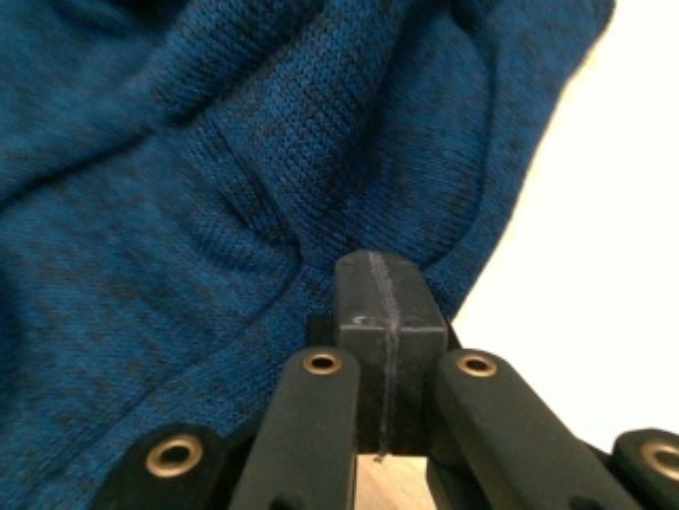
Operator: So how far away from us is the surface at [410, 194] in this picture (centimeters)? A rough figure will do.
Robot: Roughly 15 cm
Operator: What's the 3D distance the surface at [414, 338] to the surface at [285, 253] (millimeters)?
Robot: Roughly 81 mm
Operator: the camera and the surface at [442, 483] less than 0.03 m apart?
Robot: No
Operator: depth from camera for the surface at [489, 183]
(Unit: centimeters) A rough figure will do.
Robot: Roughly 15 cm
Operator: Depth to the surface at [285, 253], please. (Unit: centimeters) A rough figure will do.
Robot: Roughly 15 cm
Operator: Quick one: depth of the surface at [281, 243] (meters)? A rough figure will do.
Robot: Roughly 0.15 m
